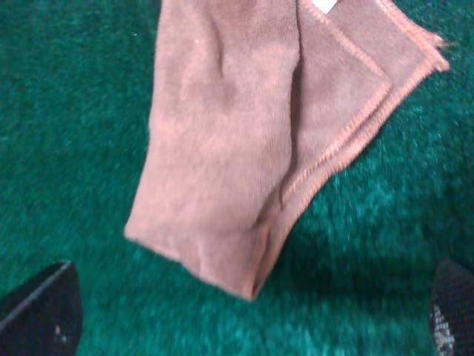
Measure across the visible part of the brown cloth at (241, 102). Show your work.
Actual size ≈ 11.6 cm
Edge pixels: (158, 32), (330, 177)
Size in pixels = √((330 - 158)² + (177 - 32)²) = 225 px
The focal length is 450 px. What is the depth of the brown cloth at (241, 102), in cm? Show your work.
Depth = focal length × actual size / size in pixels = 450 × 11.6 / 225 = 23.2 cm
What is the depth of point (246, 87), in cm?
21.6
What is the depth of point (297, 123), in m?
0.232
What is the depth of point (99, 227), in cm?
26.5
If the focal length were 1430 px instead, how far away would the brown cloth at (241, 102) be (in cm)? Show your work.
Depth = focal length × actual size / size in pixels = 1430 × 11.6 / 225 = 73.7 cm
